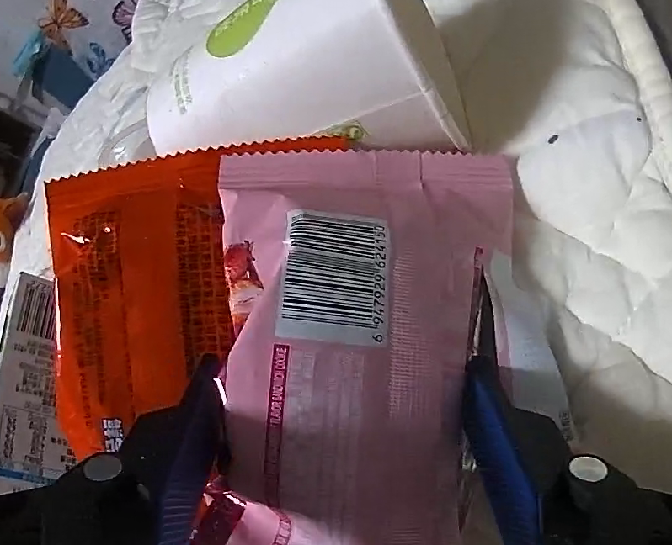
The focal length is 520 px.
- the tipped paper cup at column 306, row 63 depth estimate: 11.8 cm
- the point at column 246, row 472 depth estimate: 9.9 cm
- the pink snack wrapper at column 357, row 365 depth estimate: 10.2 cm
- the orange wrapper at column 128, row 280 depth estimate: 12.3 cm
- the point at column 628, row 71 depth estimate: 12.5 cm
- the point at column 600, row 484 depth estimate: 7.0 cm
